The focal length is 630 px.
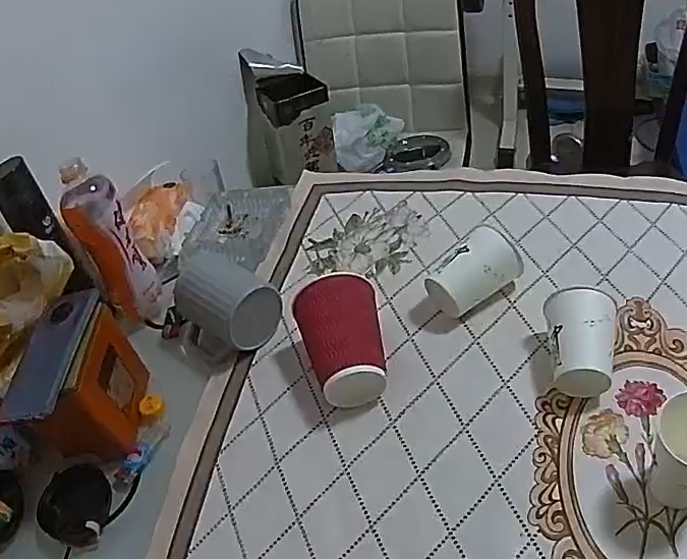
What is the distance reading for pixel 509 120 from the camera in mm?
2264

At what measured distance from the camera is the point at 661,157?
1.344 metres

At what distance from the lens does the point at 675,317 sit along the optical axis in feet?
1.929

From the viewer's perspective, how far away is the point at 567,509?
46.3 cm

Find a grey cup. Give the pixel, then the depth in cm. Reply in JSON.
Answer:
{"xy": [229, 302], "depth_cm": 63.0}

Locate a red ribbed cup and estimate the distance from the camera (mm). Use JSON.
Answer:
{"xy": [341, 338], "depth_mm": 570}

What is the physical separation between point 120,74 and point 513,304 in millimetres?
667

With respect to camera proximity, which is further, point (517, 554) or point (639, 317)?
point (639, 317)

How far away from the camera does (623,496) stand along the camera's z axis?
0.459m

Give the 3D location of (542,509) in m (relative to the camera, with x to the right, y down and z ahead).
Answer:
(0.163, 0.187, 0.468)

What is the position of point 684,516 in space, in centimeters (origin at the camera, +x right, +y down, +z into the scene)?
(28.0, 18.9, 43.1)

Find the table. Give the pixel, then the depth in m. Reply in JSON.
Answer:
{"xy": [407, 545], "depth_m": 0.473}

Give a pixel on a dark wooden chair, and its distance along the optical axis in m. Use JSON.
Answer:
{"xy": [604, 46], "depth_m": 1.207}

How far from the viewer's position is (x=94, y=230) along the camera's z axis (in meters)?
0.657

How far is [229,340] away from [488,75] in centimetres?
202.2

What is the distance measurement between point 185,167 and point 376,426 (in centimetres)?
51.7

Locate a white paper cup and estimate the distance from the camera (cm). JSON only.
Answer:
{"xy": [580, 341], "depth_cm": 52.3}

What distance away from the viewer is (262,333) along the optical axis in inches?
26.17

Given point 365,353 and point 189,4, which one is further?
point 189,4

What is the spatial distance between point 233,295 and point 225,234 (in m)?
0.185

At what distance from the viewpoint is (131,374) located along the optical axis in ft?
2.122

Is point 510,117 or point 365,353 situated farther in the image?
point 510,117
